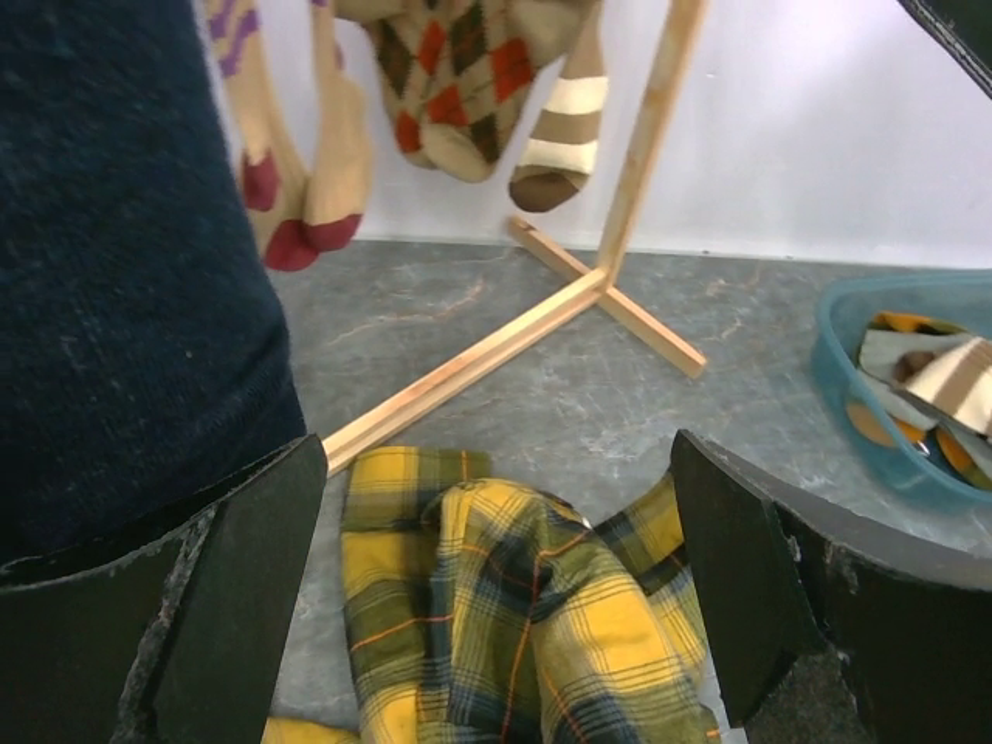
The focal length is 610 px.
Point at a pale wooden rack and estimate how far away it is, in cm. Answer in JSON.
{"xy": [594, 285], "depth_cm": 61.9}
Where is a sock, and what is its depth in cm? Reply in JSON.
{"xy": [552, 171], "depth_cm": 45.5}
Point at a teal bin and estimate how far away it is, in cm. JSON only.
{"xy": [946, 295], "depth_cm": 63.3}
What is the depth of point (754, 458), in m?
0.547
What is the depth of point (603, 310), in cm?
64.3
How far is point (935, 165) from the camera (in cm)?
67.0
